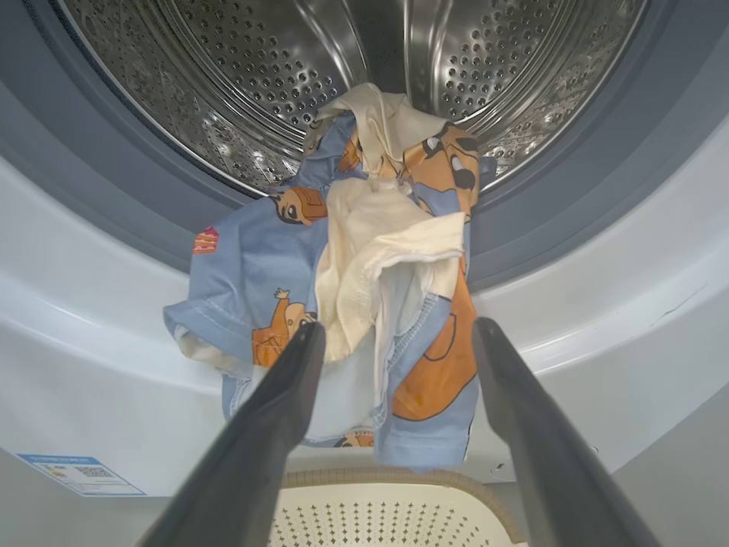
I'd like the distance from the camera to the clothes at (378, 304).
Options: 36.2 centimetres | 17.0 centimetres
17.0 centimetres
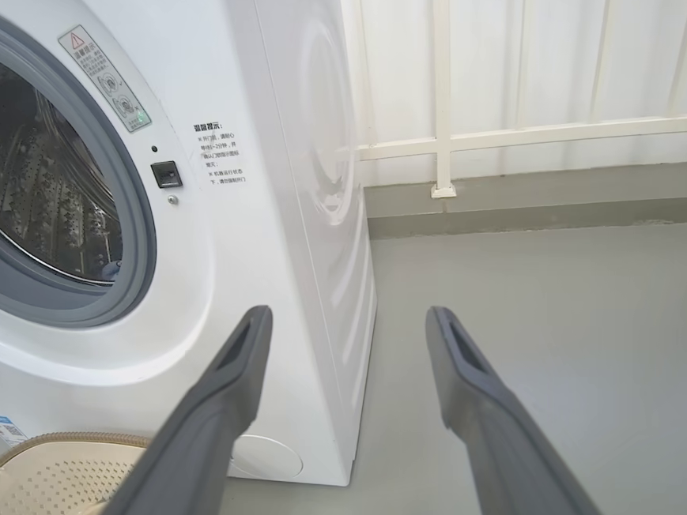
I'd like the distance from the camera to the white railing at (545, 134).
Options: 93.6 centimetres | 57.1 centimetres | 251.6 centimetres | 153.5 centimetres
93.6 centimetres
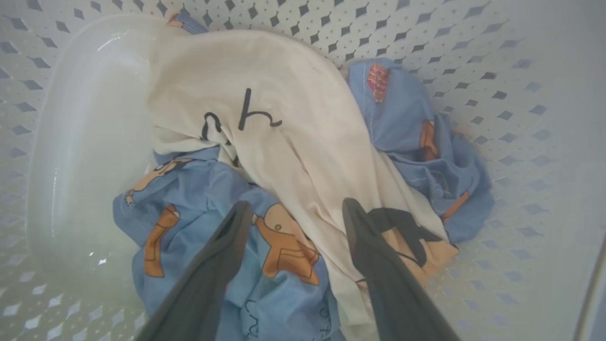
I'd like the distance from the camera to the point at (129, 291).
Options: 97.9 centimetres | 16.3 centimetres | 53.8 centimetres | 29.6 centimetres
16.3 centimetres
